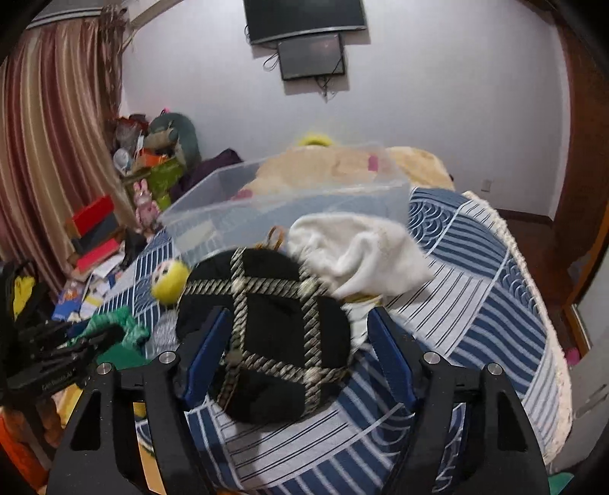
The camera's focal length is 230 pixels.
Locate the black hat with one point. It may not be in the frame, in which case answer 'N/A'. 267,331
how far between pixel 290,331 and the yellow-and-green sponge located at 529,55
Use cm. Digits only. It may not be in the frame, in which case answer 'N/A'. N/A
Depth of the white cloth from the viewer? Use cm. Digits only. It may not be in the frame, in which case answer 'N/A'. 15.6
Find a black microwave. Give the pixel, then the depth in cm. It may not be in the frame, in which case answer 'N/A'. N/A
